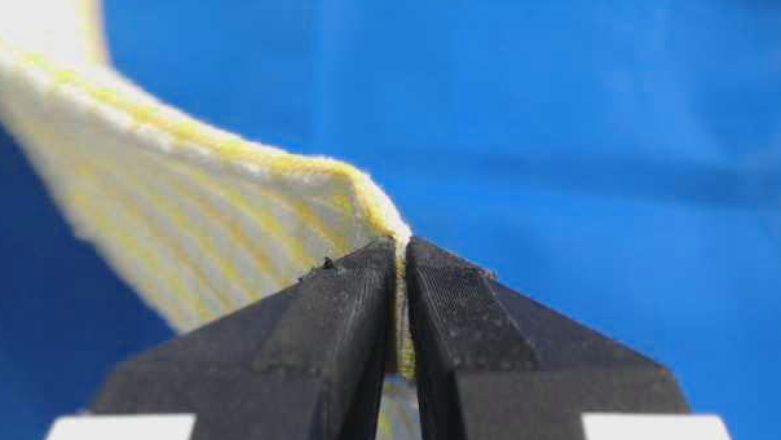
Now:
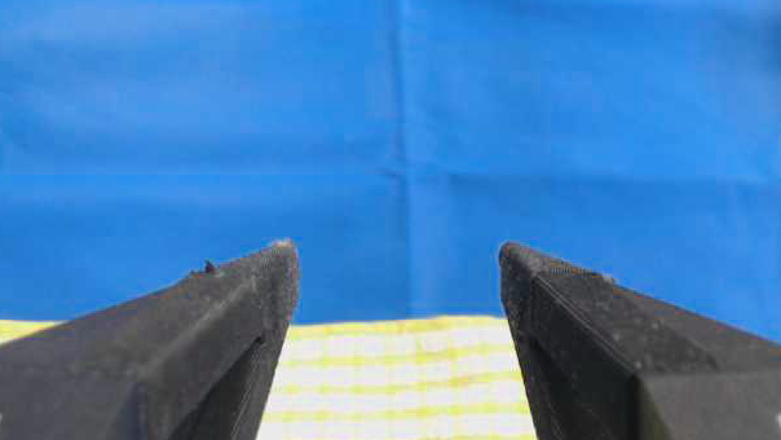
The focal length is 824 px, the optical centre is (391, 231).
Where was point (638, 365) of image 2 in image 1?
on the gripper
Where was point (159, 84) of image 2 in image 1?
out of view
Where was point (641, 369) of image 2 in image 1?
on the gripper
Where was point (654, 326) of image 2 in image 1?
on the gripper
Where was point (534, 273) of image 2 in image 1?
on the gripper
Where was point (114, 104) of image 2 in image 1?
out of view
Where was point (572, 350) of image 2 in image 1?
on the gripper
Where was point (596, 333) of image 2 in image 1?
on the gripper
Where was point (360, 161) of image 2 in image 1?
out of view
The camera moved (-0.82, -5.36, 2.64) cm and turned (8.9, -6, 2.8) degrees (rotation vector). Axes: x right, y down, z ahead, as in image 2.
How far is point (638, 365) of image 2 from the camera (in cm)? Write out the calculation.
Same point in image 1: it moves with the camera, so can't triangulate
Estimated depth ~ 9.6 cm
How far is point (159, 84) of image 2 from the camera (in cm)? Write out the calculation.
Same point in image 1: out of view, so can't triangulate
Estimated depth ~ 41.7 cm
